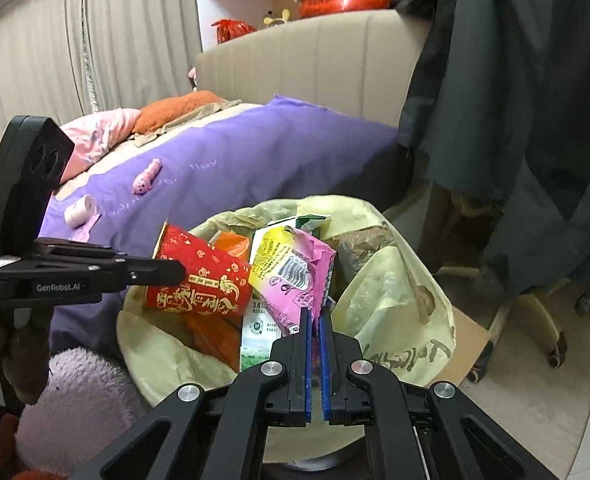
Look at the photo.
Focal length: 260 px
The depth of the barcode near (x=290, y=274) is 15.3 cm.
In the real scene, point (x=461, y=164) and the barcode near (x=290, y=274) are separated by 36.0 cm, point to point.
The estimated depth of the pale yellow plastic bag near (x=397, y=287) from the camera is 14.0 cm.
The range from the camera to point (x=379, y=29) is 49.5 cm.
The distance from the camera to point (x=215, y=194) is 38.5 cm.
Point (x=527, y=200) is at a depth of 24.5 cm.
